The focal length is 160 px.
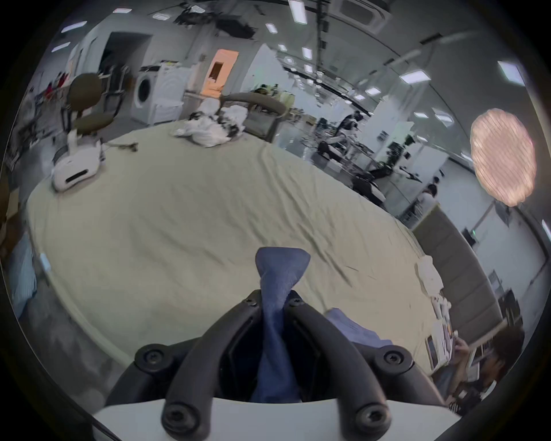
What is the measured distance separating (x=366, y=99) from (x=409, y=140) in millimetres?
5391

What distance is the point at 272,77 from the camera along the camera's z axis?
5.130 meters

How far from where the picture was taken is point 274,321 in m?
0.085

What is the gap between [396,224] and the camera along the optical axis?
1.010m

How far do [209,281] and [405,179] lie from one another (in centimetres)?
389.4

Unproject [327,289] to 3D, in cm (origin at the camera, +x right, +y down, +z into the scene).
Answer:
(11.8, 15.9, 34.2)

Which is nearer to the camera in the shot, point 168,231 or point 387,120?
point 168,231

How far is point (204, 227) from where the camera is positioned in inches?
12.78

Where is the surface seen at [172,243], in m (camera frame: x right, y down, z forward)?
(-0.194, 0.043, 0.264)

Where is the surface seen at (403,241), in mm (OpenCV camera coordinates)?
(818, 132, 837)

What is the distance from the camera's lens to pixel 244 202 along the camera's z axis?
0.441 m

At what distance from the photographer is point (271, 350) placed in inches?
2.94

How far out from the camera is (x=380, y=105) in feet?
13.271

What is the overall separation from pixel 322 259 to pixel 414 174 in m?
2.918

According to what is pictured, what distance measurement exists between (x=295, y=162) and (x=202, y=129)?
0.542 meters

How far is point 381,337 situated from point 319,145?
14.014ft

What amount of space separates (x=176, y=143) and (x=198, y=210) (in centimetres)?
40.5

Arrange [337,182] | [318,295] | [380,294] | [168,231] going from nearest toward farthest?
[168,231]
[318,295]
[380,294]
[337,182]

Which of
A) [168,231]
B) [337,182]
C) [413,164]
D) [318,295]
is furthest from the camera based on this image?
[413,164]

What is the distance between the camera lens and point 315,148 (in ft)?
14.351

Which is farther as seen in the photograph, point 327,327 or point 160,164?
point 160,164

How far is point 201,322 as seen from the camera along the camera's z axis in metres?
0.195
